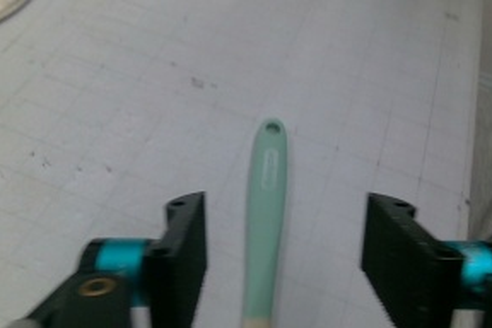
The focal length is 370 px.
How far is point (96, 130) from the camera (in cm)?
19.7
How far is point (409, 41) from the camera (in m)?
0.258
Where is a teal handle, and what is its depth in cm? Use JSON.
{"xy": [269, 166], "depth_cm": 19.6}
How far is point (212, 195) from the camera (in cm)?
18.6
